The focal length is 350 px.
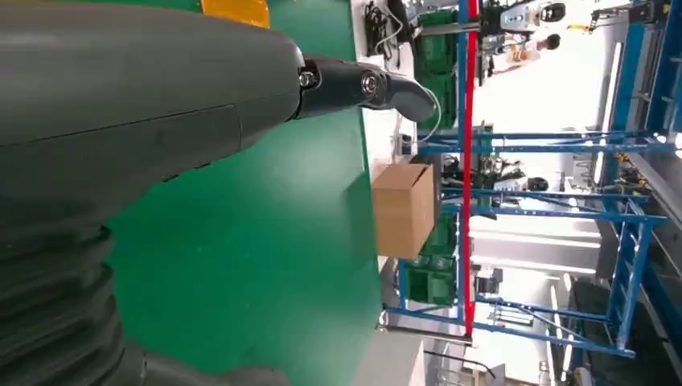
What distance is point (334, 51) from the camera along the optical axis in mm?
722

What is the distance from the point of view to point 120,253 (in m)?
0.331

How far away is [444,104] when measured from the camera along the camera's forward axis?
243.7cm
